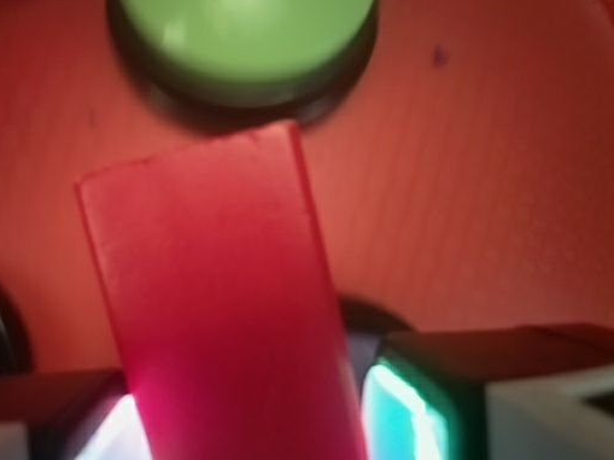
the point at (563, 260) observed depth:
6.4 inches
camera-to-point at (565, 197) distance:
6.5 inches
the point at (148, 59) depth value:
4.3 inches
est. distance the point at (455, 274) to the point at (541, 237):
1.6 inches
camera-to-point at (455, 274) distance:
6.0 inches
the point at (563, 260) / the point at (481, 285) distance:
1.5 inches
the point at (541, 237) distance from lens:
6.3 inches
